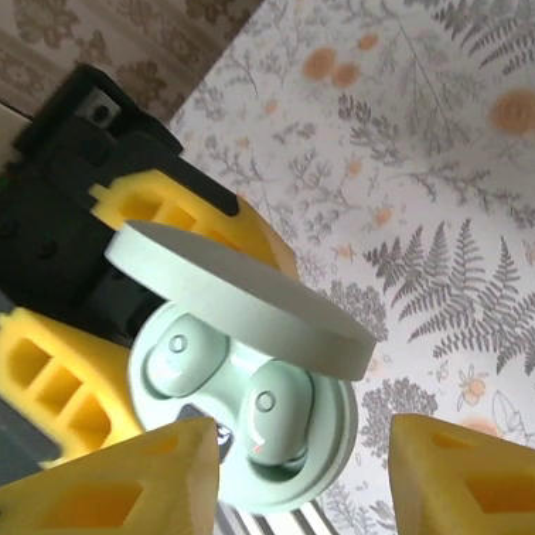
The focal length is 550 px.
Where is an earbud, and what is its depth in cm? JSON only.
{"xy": [275, 411], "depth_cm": 11.3}
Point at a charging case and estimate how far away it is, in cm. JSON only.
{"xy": [272, 319], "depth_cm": 8.9}
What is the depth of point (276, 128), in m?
0.568
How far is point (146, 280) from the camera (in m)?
0.099
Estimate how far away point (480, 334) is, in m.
0.384
